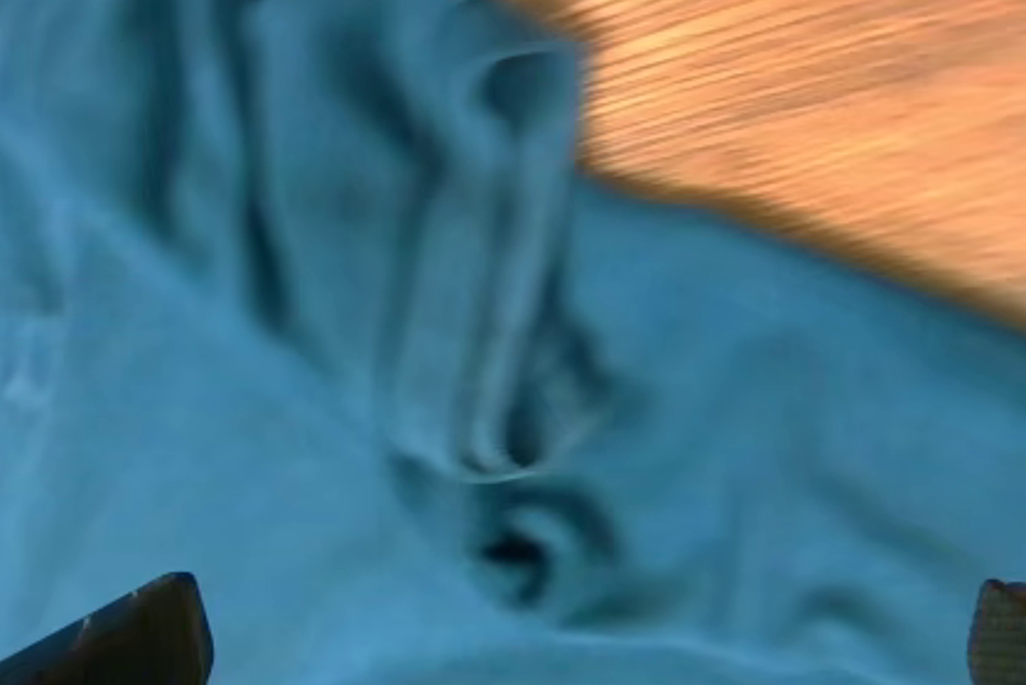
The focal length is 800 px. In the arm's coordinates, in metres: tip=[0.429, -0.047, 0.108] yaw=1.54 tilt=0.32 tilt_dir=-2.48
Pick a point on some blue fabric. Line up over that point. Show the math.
Blue fabric: at (590, 477)
Where the gripper would land: (700, 378)
Offset right in the image ~ -0.029 m
Offset up in the image ~ -0.030 m
Image right, in the arm's axes = (cos(yaw), sin(yaw)) = (cos(1.54), sin(1.54)) = (0.031, 1.000)
Image up, in the arm's axes = (-sin(yaw), cos(yaw)) = (-1.000, 0.031)
Move = offset right * image right + offset up * image up = -0.029 * (0.031, 1.000) + (-0.030) * (-1.000, 0.031) = (0.029, -0.030) m
Target = tip + move = (0.429, -0.047) + (0.029, -0.030) = (0.458, -0.077) m
Length of the move = sqrt(0.029**2 + (-0.030)**2) = 0.042 m
Lined up to begin with (within 0.02 m)? 0.042 >= 0.02, so no
